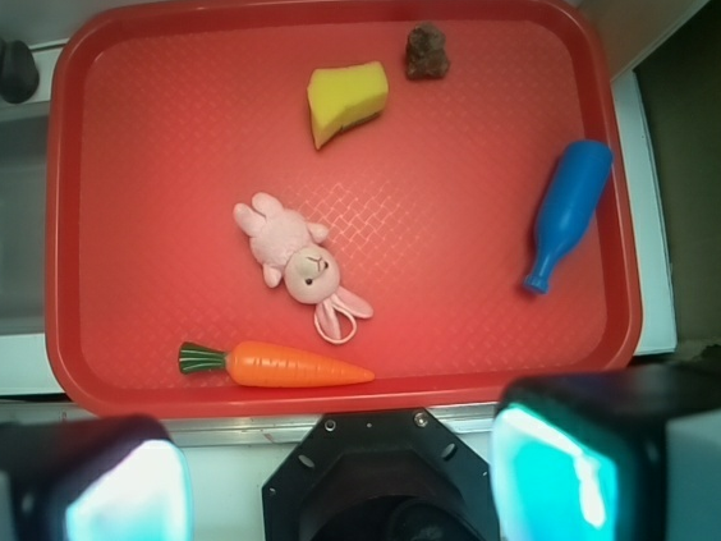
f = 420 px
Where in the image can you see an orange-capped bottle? Not in the image
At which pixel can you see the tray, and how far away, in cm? (338,394), 29.5 cm
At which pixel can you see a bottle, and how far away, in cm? (565,212), 31.5 cm
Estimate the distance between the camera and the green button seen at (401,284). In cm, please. Can't see any green button
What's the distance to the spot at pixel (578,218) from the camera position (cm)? 31.5 cm
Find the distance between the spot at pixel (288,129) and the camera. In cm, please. 33.8 cm
